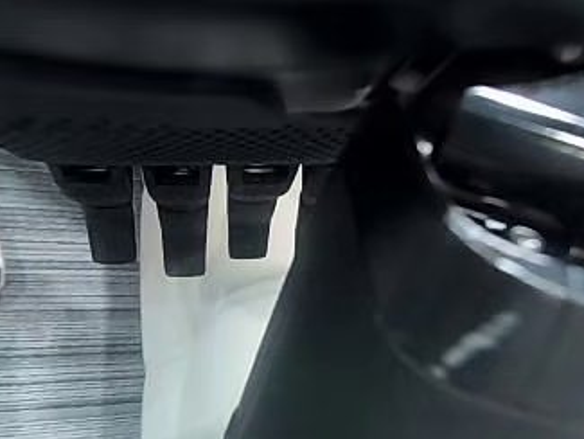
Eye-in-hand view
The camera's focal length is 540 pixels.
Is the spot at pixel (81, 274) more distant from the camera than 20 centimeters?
Yep.
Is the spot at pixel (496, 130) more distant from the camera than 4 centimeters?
Yep.
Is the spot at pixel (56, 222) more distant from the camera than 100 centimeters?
Nope.
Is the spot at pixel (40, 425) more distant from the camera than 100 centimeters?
Nope.
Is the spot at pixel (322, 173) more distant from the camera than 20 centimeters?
Nope.
